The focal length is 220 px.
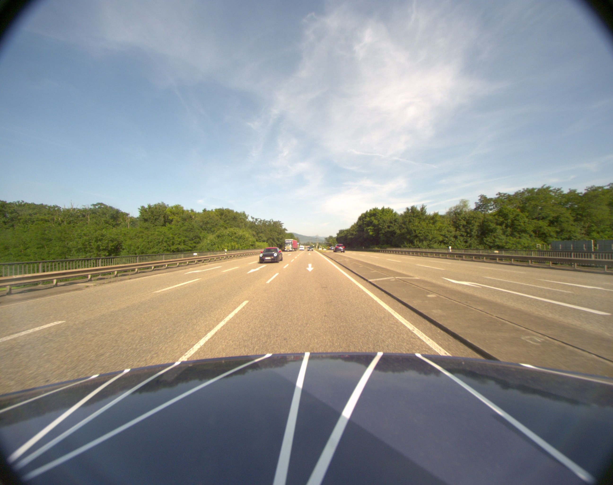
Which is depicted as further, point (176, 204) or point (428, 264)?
point (176, 204)

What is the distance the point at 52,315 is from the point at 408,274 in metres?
13.0

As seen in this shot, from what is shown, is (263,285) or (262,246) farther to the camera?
(262,246)

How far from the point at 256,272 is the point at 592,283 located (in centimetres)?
1570

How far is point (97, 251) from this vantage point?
4614 cm

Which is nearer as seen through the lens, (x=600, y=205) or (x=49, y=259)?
(x=600, y=205)

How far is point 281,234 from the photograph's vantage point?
75915 millimetres

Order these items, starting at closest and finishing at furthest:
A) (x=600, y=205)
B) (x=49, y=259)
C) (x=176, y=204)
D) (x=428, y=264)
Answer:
(x=428, y=264) < (x=600, y=205) < (x=49, y=259) < (x=176, y=204)

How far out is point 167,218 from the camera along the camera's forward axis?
75828 mm

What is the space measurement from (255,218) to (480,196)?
2334 inches

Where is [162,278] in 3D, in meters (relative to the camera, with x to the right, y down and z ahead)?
(-8.35, 1.91, 12.34)

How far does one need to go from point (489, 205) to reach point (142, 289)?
192 ft

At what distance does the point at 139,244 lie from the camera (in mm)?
46474

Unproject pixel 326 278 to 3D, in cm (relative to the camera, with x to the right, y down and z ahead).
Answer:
(90, 160, 1029)

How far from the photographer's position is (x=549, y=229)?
1556 inches

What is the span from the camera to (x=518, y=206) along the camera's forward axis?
47.3 meters

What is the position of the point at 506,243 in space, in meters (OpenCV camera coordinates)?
(37.42, -0.30, 40.48)

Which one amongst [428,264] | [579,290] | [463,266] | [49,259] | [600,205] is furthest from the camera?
[49,259]

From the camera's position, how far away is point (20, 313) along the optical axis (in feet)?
19.9

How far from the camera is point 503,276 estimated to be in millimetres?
10580

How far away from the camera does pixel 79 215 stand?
231 feet

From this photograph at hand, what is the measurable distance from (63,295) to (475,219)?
181ft

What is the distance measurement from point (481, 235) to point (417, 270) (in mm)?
41034
